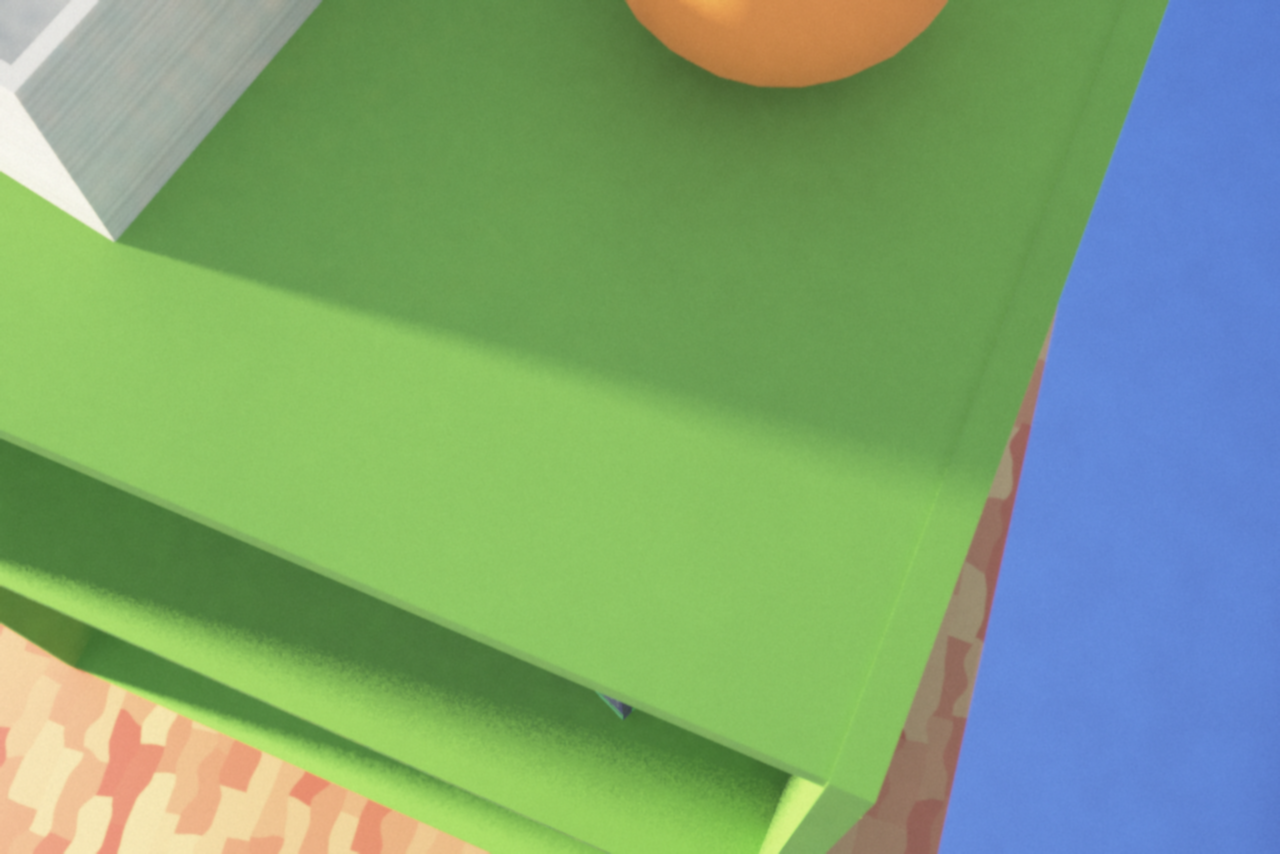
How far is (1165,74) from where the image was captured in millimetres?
1740

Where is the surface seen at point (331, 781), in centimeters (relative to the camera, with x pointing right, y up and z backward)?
(-14.5, -16.7, -74.2)

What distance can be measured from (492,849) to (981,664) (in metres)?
0.872

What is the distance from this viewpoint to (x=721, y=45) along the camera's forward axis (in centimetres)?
24.0

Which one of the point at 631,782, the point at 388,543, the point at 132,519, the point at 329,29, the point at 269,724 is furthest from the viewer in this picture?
the point at 269,724

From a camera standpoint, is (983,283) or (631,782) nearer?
(983,283)

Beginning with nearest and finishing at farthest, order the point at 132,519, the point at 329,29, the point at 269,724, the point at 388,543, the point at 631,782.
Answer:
the point at 388,543
the point at 329,29
the point at 631,782
the point at 132,519
the point at 269,724

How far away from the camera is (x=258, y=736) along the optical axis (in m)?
0.749

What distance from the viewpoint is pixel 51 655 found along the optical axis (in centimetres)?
74.6

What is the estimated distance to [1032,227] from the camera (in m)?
0.260

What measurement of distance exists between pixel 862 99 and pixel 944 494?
0.072m

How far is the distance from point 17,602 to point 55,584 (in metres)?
0.196

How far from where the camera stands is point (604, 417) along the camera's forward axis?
24.8cm

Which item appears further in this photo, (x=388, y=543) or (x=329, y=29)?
(x=329, y=29)

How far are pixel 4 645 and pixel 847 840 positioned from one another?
41.9 cm

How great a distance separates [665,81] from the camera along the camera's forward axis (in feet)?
0.887

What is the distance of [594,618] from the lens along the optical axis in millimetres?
237

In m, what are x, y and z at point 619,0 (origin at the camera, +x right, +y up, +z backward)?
(-0.004, 0.075, -0.276)

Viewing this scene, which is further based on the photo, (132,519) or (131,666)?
(131,666)

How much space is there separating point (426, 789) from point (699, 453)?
1.747 ft

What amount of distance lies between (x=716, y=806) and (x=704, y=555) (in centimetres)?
26.0

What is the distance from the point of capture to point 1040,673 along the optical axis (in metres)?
1.504

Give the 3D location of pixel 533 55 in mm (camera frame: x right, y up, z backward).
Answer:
(-18, 64, -272)
